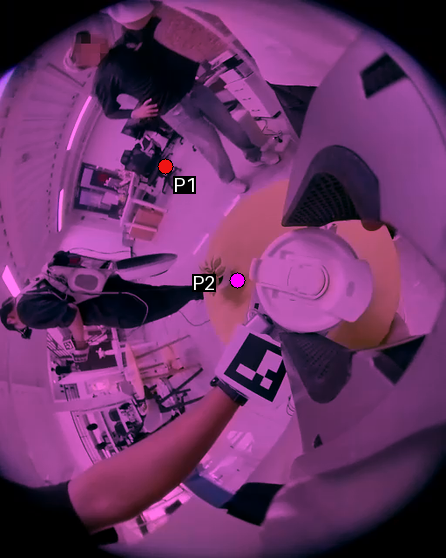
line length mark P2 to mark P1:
427.0 centimetres.
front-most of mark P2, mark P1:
Mark P2.
